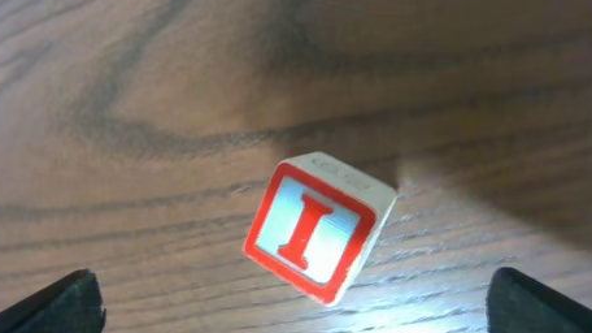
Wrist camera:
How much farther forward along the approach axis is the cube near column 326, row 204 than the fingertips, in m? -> 0.020 metres
